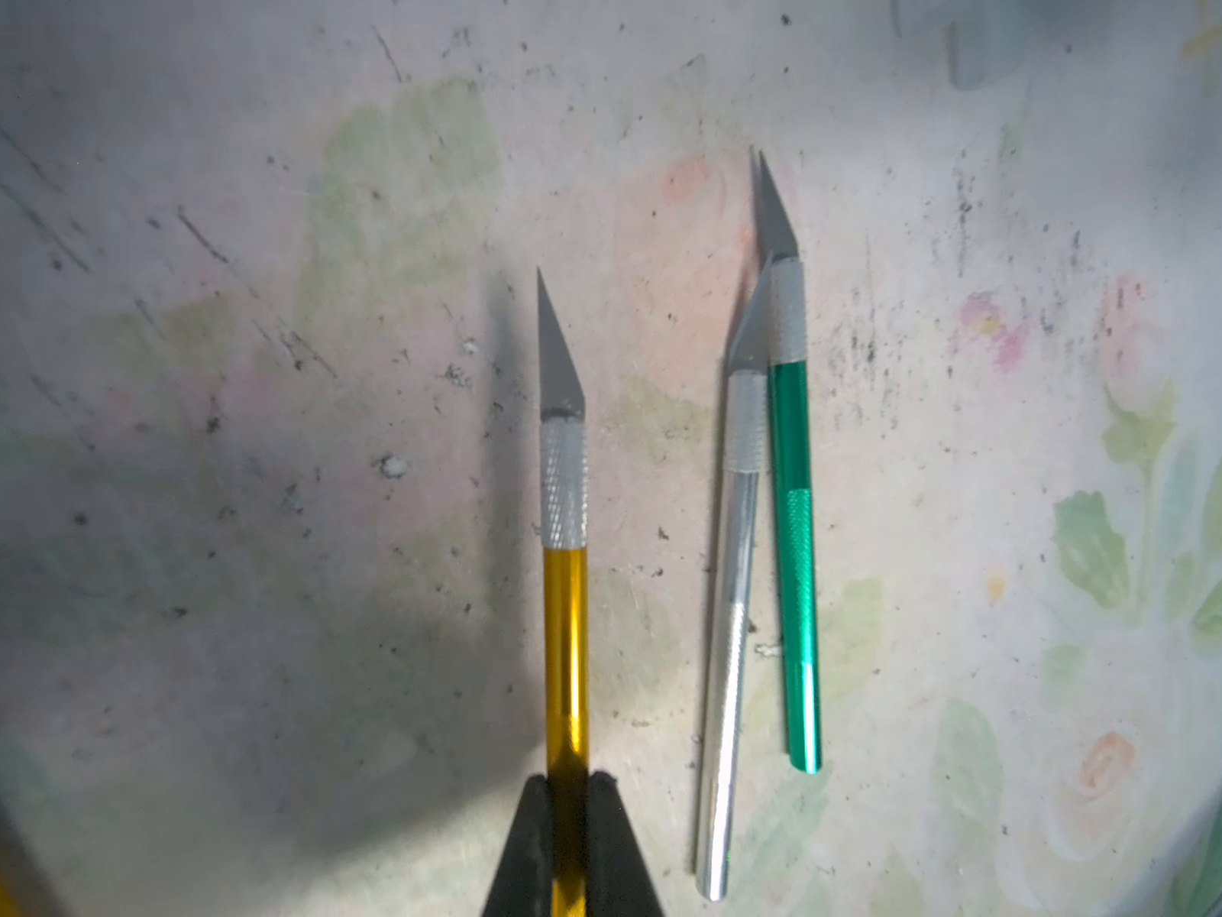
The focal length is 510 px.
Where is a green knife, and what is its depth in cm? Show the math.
Pixel: (775, 234)
Opposite edges: (776, 189), (810, 773)
Apparent span = √((810 - 776)² + (773 - 189)²) = 585 px
True span ≈ 12.5 cm
Depth = focal length · true span / apparent span = 510 · 12.5 / 585 = 10.9 cm
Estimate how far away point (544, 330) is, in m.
0.095
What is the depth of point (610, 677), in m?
0.111
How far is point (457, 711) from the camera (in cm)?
10.0
